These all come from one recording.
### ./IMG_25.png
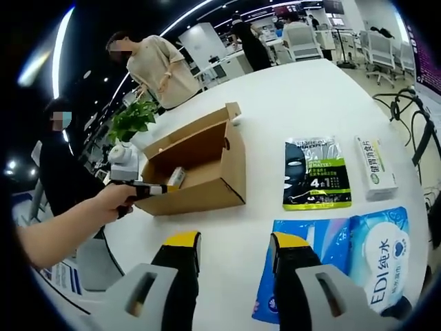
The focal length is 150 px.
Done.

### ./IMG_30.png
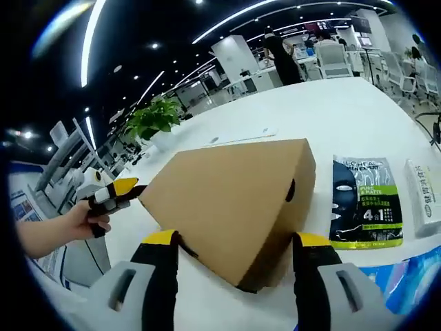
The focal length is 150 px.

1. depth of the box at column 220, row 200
It's roughly 0.12 m from the lens.
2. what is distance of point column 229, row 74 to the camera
Roughly 4.78 m.
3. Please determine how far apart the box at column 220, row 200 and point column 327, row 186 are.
It's about 0.17 m.
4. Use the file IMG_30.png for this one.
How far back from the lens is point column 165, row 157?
0.73 m, roughly.
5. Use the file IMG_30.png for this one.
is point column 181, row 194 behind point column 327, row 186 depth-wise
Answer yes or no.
No
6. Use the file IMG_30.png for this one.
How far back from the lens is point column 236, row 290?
0.14 m from the camera.
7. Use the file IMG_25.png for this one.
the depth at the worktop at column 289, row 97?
0.42 m or so.
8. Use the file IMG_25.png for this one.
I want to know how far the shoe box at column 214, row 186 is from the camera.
The depth is 0.22 m.
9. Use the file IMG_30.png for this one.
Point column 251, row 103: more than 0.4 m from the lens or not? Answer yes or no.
Yes
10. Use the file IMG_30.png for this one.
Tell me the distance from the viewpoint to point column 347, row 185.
0.17 m or so.
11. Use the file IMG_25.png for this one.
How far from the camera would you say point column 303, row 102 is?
Its depth is about 0.37 m.
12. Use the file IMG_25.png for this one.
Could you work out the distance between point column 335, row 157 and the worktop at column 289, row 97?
Around 0.30 m.
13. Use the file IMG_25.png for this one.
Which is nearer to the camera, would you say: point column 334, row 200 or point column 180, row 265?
Point column 180, row 265 is nearer the lens.
